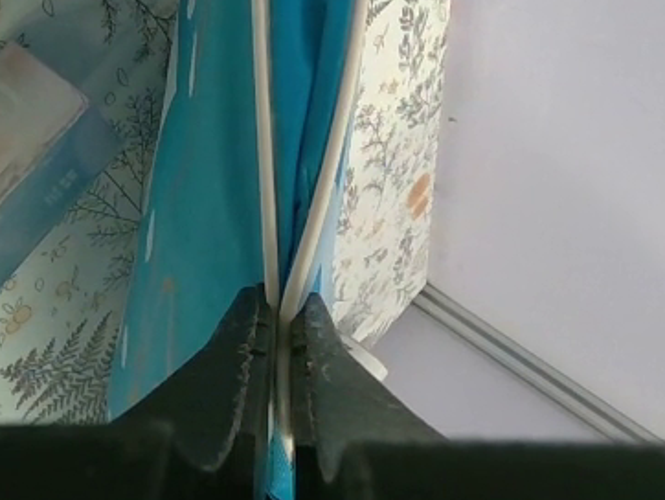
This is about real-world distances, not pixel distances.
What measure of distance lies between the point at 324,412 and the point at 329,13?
84mm

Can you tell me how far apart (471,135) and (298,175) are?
0.56 m

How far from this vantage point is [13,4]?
249 millimetres

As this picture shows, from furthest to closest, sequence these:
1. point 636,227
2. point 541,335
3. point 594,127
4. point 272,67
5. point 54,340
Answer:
point 541,335
point 636,227
point 594,127
point 54,340
point 272,67

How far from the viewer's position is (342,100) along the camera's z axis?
0.13 meters

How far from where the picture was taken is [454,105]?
0.66 metres

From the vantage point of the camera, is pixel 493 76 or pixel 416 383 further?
pixel 416 383

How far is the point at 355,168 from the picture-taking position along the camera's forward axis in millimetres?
573

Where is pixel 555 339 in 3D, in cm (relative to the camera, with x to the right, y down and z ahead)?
(26.2, 10.4, 87.0)

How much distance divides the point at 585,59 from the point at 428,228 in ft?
1.10

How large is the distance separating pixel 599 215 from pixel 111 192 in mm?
450

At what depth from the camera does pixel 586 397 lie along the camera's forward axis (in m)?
0.91

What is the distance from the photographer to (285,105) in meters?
0.14

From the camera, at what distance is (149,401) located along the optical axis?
86mm

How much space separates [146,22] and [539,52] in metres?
0.34

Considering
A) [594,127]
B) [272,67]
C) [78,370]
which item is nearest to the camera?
[272,67]

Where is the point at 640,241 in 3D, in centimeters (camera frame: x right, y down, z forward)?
(26.4, -0.8, 63.1)

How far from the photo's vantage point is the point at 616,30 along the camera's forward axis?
1.585ft

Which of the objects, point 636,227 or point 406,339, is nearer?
point 636,227

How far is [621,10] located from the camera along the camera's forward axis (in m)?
0.47

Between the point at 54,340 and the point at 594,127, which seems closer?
the point at 54,340

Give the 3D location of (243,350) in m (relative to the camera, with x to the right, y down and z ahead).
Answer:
(-0.013, 0.015, 0.105)

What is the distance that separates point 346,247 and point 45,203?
41.2cm
